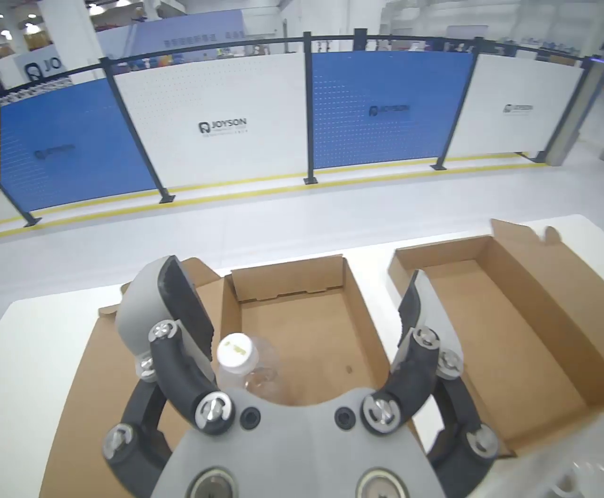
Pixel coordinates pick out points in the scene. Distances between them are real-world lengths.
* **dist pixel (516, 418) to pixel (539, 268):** 0.27 m.
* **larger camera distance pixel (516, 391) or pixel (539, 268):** Pixel (539, 268).
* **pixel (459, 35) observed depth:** 2.02 m.
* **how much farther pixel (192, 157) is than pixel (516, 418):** 1.76 m.
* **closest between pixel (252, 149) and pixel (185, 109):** Pixel (185, 109).
